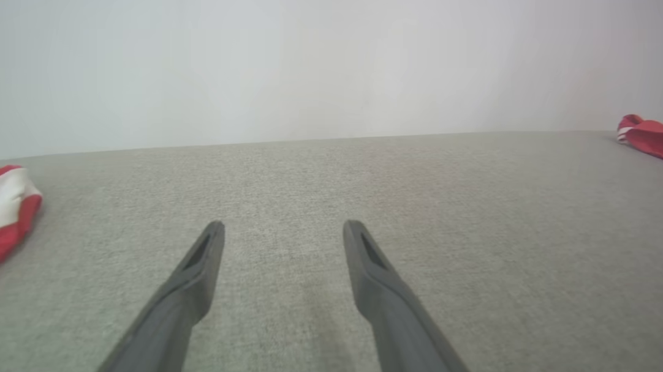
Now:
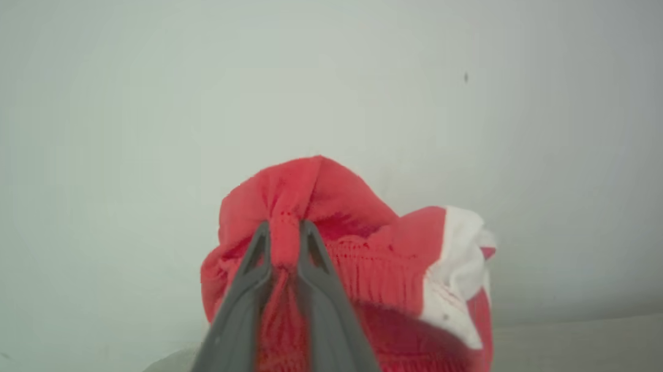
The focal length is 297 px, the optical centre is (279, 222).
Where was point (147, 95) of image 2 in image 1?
out of view
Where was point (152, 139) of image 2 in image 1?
out of view
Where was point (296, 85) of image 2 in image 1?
out of view
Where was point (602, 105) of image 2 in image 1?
out of view
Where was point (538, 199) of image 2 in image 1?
[335, 14]
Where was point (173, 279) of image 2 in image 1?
out of view
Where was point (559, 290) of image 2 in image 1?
[361, 120]
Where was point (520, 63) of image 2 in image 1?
out of view
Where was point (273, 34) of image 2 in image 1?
out of view
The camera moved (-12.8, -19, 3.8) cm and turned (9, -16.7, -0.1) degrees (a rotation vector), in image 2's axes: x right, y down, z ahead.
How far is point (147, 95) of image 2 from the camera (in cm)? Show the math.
Match in image 1: out of view, so can't triangulate
Depth ≈ 33.4 cm
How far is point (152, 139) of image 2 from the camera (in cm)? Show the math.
Match in image 1: out of view, so can't triangulate
Depth ≈ 35.3 cm
